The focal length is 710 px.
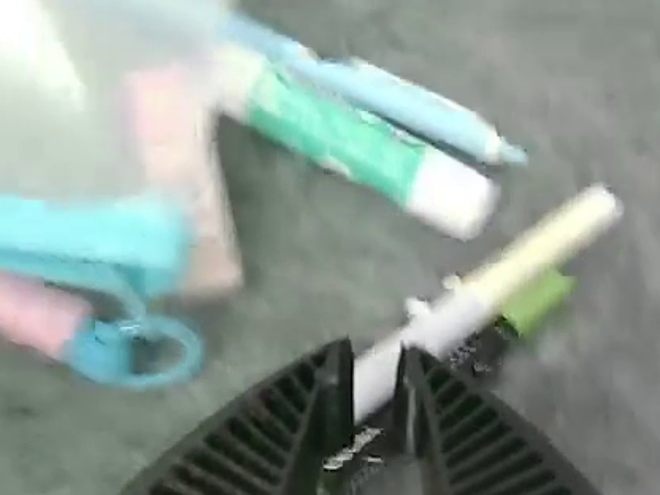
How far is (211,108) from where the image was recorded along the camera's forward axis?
0.201 m

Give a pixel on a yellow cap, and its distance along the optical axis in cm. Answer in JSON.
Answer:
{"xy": [527, 254], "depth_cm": 20.2}

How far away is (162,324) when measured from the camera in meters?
0.184

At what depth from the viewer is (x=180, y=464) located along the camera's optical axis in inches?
3.77

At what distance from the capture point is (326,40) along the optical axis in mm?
214

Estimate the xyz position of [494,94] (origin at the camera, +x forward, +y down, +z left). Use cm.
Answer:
(22.4, -4.9, -5.2)

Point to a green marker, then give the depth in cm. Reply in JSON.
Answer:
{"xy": [530, 302], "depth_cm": 19.9}

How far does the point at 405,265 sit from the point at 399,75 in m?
0.060

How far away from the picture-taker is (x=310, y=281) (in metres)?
0.196

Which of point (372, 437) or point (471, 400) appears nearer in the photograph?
point (471, 400)

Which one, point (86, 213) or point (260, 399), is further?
point (86, 213)

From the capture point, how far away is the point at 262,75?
19.0 cm

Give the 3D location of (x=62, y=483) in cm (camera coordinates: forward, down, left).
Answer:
(17.1, 5.3, 6.0)

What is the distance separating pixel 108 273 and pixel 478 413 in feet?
0.282

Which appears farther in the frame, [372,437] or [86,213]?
[372,437]

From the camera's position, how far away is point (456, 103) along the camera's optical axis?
0.219m

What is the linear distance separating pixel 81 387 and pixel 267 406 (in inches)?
3.19

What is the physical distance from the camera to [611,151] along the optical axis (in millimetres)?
228

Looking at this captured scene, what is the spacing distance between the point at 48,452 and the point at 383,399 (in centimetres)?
7.8
